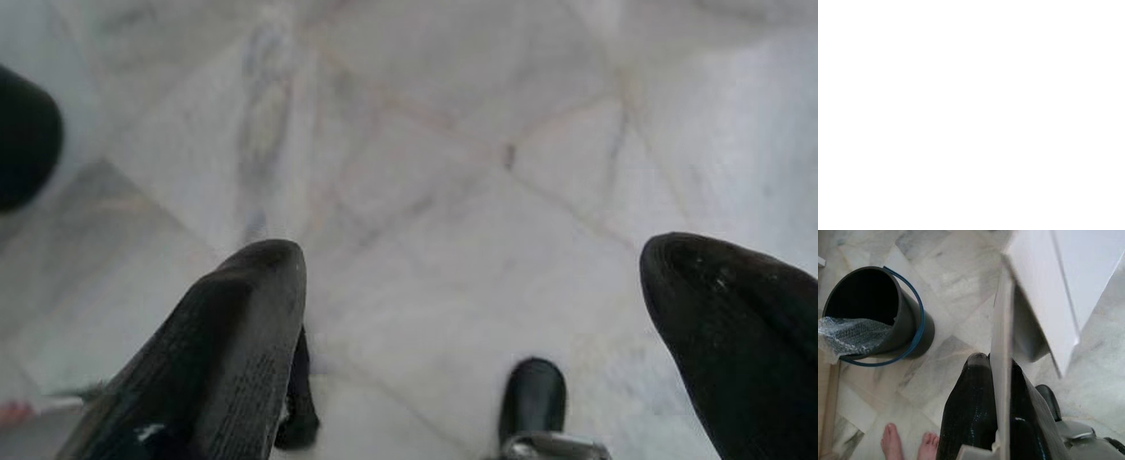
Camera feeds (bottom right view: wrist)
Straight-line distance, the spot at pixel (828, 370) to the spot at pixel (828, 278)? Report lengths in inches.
20.6 inches
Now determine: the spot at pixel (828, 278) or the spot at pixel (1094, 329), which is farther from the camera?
the spot at pixel (828, 278)
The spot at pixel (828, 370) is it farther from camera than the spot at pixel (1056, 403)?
yes
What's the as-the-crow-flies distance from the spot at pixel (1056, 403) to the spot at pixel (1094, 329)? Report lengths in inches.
10.7 inches
